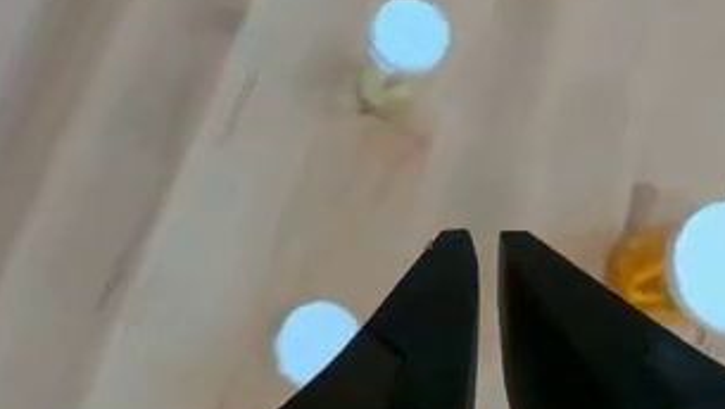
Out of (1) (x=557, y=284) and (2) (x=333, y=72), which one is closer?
(1) (x=557, y=284)

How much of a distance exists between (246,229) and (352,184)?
0.146ft

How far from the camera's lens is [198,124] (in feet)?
1.002

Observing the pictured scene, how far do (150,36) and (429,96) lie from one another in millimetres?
113

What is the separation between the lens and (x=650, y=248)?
0.950 ft

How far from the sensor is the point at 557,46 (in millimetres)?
327

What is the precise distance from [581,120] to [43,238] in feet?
0.711

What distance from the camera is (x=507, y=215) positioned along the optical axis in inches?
12.35

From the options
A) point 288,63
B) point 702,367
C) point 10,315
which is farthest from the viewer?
point 288,63

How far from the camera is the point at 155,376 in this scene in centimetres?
29.0

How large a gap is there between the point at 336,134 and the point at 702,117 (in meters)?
0.163

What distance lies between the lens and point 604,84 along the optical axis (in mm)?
327

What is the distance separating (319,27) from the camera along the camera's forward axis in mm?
317

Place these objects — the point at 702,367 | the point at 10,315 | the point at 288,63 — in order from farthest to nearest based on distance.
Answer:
the point at 288,63 > the point at 10,315 > the point at 702,367

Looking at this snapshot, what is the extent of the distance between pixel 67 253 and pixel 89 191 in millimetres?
24

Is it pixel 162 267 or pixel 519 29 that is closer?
pixel 162 267

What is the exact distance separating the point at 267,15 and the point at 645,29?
16.7 centimetres

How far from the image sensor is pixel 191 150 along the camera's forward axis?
303mm

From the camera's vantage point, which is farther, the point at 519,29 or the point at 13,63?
the point at 519,29

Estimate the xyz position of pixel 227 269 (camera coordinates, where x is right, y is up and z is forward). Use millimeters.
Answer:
(-50, -24, 298)

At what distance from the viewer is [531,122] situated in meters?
0.321

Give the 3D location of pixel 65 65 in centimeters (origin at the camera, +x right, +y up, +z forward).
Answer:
(-11.3, 5.4, 30.3)

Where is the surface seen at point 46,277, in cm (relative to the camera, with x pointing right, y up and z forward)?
(-11.3, -2.5, 29.1)
